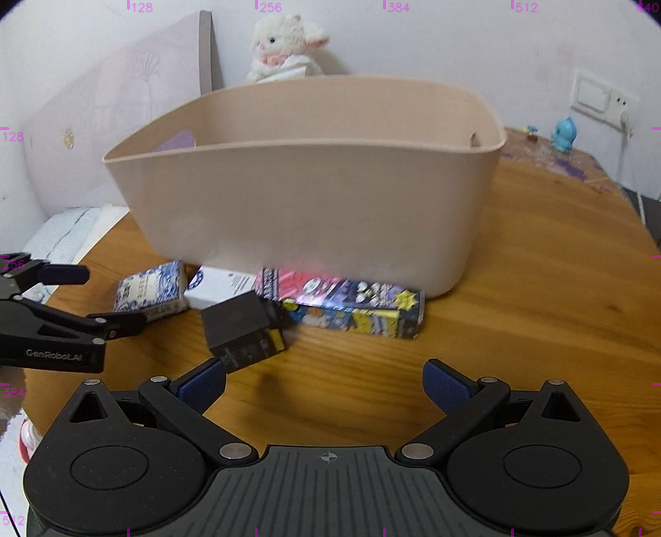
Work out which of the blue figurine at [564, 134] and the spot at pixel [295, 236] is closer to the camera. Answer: the spot at pixel [295, 236]
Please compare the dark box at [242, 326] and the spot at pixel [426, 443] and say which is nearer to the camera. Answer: the spot at pixel [426, 443]
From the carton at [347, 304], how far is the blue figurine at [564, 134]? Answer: approximately 0.554 m
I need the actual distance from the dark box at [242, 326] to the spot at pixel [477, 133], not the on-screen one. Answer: approximately 0.217 m
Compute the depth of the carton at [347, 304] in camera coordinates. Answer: approximately 0.190 m
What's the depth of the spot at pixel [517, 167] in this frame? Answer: approximately 0.357 m
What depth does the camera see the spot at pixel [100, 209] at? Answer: approximately 0.942 m
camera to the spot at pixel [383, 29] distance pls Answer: approximately 0.427 m
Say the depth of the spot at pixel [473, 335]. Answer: approximately 0.192 m
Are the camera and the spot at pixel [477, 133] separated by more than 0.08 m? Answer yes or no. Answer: yes
